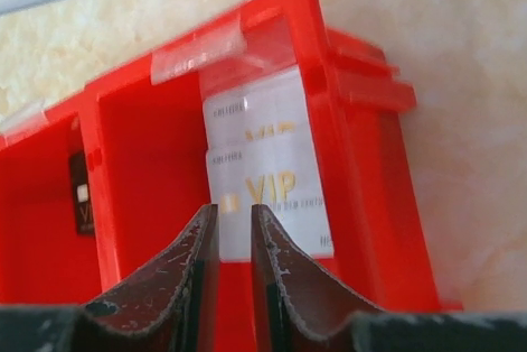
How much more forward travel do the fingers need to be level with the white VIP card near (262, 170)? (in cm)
Approximately 5.2 cm.
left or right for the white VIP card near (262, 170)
right
